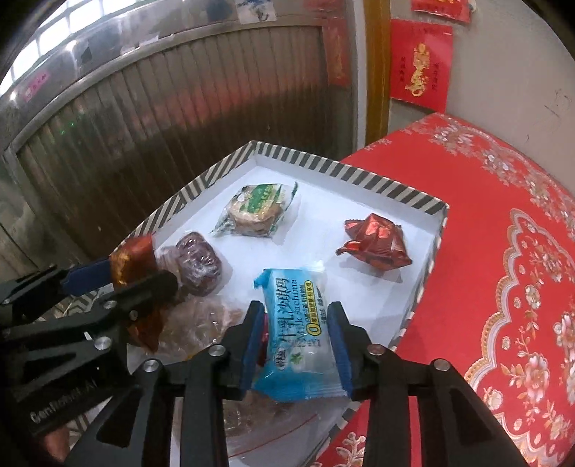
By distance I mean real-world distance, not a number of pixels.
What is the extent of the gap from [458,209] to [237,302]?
0.790 feet

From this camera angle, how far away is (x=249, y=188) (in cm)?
20.8

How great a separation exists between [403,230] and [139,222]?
0.392 m

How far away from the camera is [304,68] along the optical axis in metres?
0.384

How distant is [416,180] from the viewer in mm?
232

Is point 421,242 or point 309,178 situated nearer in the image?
point 421,242

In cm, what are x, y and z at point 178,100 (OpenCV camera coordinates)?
(-16.9, -20.9, 27.9)

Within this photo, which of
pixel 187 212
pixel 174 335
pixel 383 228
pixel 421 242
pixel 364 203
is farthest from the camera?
pixel 187 212

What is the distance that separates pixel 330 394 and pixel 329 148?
0.591 meters

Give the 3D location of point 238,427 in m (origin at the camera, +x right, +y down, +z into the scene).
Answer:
(-0.026, 0.097, 0.080)

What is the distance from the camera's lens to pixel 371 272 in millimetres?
159

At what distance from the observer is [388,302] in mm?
142

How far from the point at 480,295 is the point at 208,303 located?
0.693 feet

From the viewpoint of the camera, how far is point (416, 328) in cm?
12.9

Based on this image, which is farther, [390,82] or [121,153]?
[390,82]

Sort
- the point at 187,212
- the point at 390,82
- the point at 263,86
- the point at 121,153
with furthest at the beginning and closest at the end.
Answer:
the point at 390,82 → the point at 263,86 → the point at 121,153 → the point at 187,212

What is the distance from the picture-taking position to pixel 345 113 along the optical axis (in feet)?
1.782

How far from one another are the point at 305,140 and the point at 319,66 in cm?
18.8

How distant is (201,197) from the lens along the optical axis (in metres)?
0.231

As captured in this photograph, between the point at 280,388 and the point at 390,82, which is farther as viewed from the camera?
the point at 390,82

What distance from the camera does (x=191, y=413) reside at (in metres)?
0.044

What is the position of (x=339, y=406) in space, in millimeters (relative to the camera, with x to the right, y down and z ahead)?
(30, 101, 101)

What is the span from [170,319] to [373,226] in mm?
145
